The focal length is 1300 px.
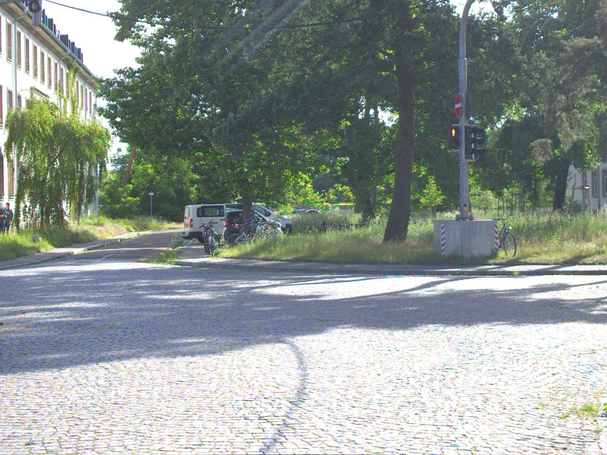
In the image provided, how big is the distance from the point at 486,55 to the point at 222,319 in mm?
19273

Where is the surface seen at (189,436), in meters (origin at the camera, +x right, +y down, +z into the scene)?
(-0.76, 1.39, 8.68)

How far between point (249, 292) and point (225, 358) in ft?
33.2

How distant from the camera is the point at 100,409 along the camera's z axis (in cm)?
990

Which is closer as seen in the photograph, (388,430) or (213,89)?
(388,430)

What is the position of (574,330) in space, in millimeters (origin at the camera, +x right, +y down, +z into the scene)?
(3361, 1263, 16154)

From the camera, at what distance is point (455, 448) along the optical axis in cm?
831

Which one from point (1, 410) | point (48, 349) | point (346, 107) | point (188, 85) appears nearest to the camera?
point (1, 410)

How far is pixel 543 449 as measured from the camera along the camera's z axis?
8497mm

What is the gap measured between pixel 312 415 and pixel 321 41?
29.9 metres

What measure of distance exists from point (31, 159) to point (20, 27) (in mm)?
8636

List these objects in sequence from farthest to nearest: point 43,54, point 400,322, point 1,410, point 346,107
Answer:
1. point 43,54
2. point 346,107
3. point 400,322
4. point 1,410

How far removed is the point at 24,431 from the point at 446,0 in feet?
114

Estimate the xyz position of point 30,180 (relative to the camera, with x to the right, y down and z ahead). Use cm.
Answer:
(-1305, -222, 6205)

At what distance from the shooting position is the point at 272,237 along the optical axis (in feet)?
132

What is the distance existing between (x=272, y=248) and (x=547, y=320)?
21808 millimetres

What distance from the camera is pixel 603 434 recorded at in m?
9.10

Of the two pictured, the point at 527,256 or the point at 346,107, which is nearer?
the point at 527,256

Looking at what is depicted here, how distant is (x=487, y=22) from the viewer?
35.6 metres

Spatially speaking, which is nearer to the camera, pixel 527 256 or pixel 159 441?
pixel 159 441

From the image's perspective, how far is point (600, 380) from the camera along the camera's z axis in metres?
11.7

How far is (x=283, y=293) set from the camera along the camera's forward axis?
75.9ft

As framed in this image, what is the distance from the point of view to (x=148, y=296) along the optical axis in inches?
881
